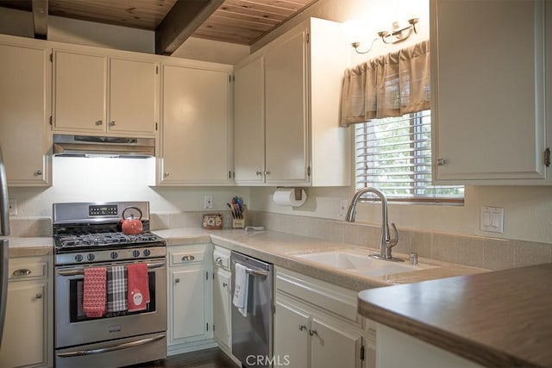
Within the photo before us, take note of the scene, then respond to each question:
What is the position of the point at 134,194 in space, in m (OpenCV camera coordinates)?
(-1.18, 0.09, 3.61)

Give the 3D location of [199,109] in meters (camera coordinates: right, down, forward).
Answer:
(-0.63, -0.61, 3.59)

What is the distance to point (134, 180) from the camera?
11.8 ft

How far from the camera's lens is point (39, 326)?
272 cm

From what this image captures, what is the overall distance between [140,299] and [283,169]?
129 cm

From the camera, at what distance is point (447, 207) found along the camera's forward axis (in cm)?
209

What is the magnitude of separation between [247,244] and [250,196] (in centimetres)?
137

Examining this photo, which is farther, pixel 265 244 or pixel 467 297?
pixel 265 244

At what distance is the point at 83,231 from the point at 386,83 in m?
2.48

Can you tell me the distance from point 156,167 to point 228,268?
1064mm

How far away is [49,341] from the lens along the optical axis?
2.75 metres

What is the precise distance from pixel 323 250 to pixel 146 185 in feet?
6.03

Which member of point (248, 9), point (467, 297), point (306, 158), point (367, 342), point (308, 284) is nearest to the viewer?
point (467, 297)

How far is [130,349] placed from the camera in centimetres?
295

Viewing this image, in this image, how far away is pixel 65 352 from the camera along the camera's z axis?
9.05 ft

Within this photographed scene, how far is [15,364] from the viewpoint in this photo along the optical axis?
2.67 meters

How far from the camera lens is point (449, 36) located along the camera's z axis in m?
1.71

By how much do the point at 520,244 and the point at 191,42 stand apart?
3.13m

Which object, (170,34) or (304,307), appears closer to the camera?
(304,307)

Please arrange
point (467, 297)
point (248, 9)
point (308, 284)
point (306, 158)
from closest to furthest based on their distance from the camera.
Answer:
point (467, 297), point (308, 284), point (306, 158), point (248, 9)

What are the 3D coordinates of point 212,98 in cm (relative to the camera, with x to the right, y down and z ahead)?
(-53, -72, 363)

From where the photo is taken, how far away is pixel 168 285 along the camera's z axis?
3.11 metres

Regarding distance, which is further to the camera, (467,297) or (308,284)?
(308,284)
